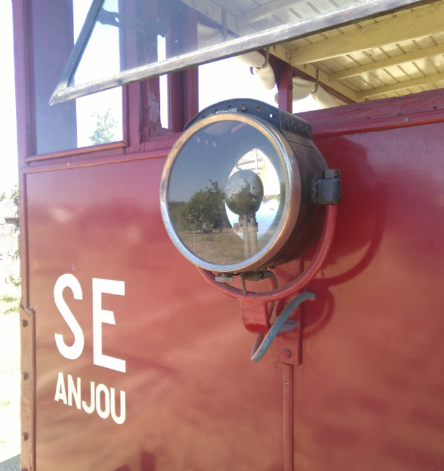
In terms of depth, which comes first from the camera: the chrome bezel at (288, 204) or the spot at pixel (103, 169)? Answer in a sentence. -> Of the chrome bezel at (288, 204) and the spot at pixel (103, 169), the lower depth value goes to the chrome bezel at (288, 204).
The spot at pixel (55, 292) — depth? Answer in m. Answer in a sentence. -> The spot at pixel (55, 292) has a depth from the camera of 1.48 m.
Using depth, how far is the spot at pixel (340, 339) from the chrome bezel at (288, 204)? Answer in m. Answer in a sentence. -> The chrome bezel at (288, 204) lies at a distance from the spot at pixel (340, 339) of about 0.27 m.
How far off is the lamp glass lens at (226, 192) from whoever took this picture? Answer in m. Answer in a sentence. -> The camera sees the lamp glass lens at (226, 192) at a depth of 1.05 m.
What distance is the spot at pixel (340, 339) from the camera at? Answer in m. Answer in a sentence. -> From the lens, the spot at pixel (340, 339) is about 1.09 m away.
